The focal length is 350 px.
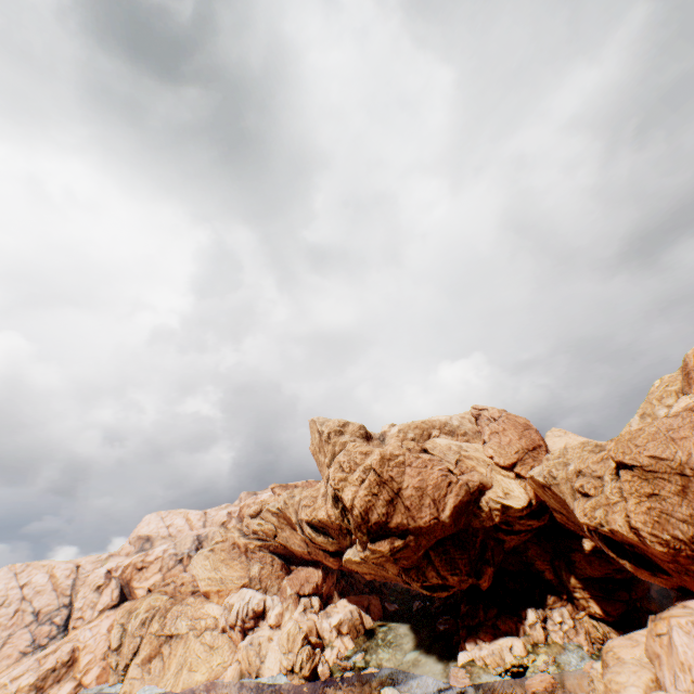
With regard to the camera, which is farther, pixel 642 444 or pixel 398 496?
pixel 398 496

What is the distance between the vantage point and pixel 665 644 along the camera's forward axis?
2741 centimetres

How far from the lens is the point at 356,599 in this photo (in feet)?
259

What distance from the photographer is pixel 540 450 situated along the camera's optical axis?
6325 centimetres

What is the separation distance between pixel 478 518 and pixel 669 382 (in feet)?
110

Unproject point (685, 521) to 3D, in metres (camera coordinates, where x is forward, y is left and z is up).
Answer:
(30.03, -29.33, -15.06)

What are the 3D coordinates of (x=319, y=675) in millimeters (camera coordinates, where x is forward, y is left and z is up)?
(61281, 4883, -57930)

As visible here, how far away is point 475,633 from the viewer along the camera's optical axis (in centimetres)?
5750

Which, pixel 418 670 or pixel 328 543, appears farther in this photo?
pixel 328 543

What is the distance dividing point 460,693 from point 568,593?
26.5 m

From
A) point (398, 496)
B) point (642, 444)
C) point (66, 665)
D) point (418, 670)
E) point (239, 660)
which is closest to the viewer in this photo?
point (642, 444)

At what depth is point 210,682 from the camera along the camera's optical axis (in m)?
67.6

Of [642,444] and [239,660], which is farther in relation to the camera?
[239,660]

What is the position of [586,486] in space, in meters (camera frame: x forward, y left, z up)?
(39.16, -26.98, -15.72)

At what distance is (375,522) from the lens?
174ft

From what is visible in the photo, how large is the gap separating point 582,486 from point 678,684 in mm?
16975

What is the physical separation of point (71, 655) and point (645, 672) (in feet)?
360

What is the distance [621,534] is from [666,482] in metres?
6.44

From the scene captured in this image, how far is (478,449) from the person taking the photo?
66.2 m

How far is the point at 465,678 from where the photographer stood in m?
51.5

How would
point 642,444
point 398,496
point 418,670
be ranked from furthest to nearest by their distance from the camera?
1. point 418,670
2. point 398,496
3. point 642,444

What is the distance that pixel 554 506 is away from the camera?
5328cm

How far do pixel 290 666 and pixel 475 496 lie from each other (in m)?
45.6
